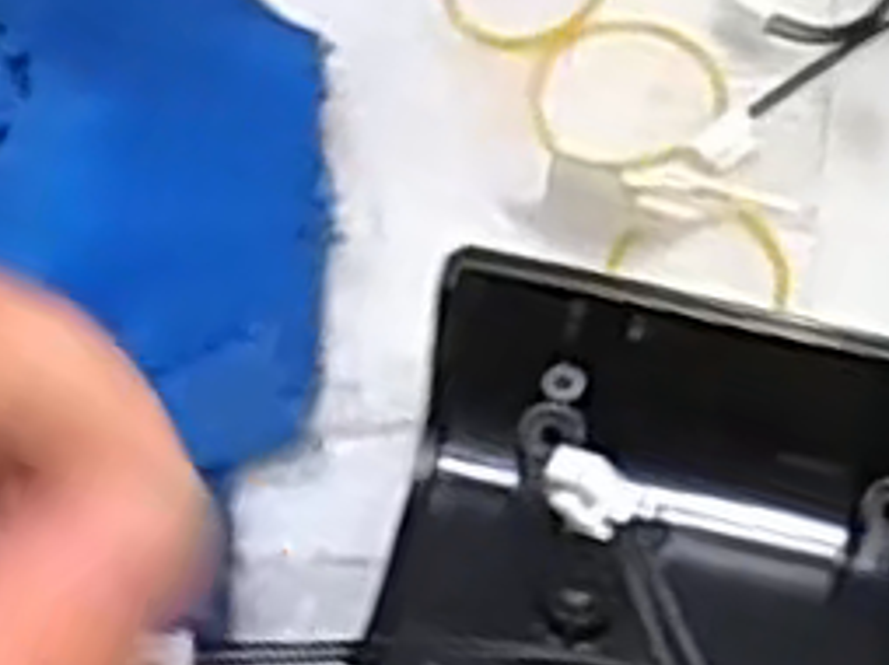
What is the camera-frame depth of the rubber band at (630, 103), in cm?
34.4
